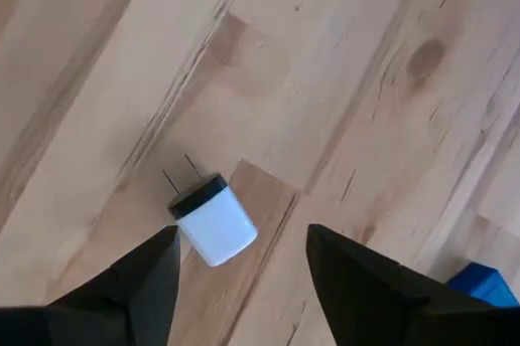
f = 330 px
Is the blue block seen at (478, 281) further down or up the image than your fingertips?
Down.
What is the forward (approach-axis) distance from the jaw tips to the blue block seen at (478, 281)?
Approx. 5.5 cm.
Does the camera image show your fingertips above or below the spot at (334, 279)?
Above.
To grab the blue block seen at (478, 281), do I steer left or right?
Right.
